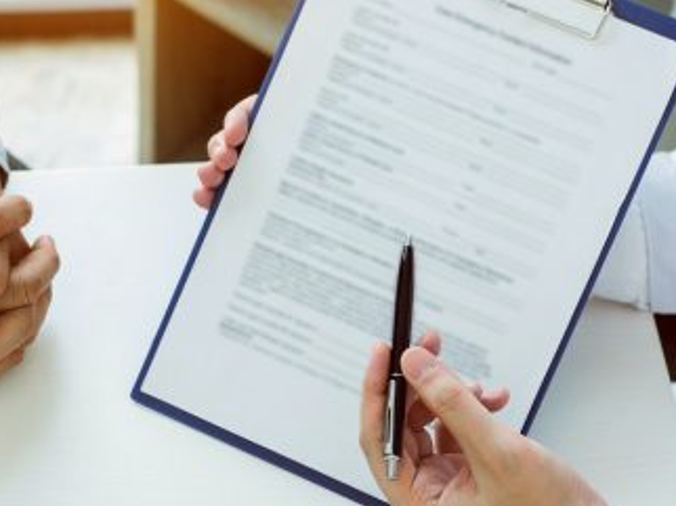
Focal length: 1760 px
max dimension of the black pen at (393, 364) - 13.7 centimetres.
